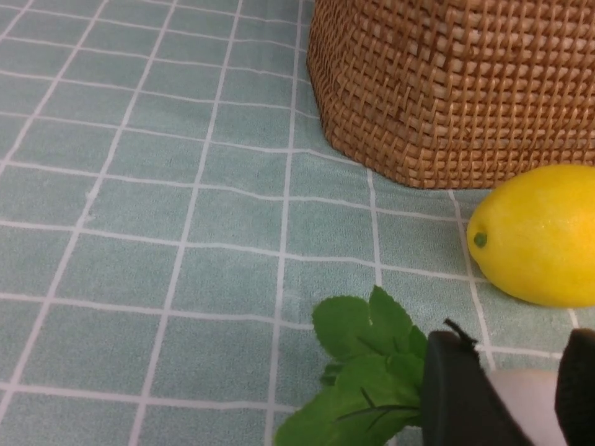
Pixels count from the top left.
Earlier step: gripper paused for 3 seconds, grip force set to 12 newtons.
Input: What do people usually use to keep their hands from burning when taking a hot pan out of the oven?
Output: Oven mitts
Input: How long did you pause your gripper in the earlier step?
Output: 3 seconds
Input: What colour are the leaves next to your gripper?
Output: Bright green
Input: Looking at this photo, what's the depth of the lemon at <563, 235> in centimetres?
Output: 22.9 centimetres
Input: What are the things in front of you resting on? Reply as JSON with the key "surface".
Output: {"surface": "checked tablecloth"}
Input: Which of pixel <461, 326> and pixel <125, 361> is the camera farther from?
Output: pixel <461, 326>
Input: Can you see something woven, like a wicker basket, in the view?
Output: Yes, there is a woven wicker basket at the top right.
